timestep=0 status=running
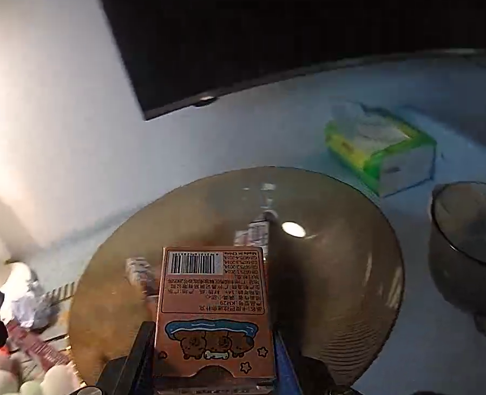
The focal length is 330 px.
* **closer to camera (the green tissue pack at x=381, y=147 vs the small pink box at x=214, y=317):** the small pink box
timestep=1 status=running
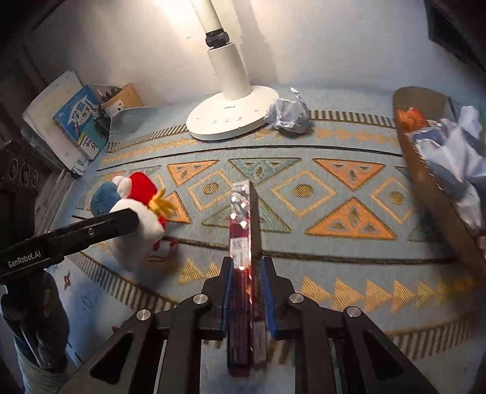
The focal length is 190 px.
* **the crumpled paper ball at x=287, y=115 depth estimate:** 19 cm
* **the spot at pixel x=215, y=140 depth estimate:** 25 cm
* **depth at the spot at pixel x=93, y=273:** 19 cm
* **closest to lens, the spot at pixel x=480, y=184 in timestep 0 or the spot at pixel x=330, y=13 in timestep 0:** the spot at pixel x=480, y=184 in timestep 0
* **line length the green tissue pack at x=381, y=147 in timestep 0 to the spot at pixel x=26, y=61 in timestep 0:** 44 cm
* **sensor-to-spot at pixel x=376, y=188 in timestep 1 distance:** 15 cm
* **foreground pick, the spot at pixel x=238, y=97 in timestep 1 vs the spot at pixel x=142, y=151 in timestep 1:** the spot at pixel x=238, y=97 in timestep 1
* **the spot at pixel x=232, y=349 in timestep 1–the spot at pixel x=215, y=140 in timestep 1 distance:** 25 cm
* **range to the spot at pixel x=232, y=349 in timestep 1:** 8 cm
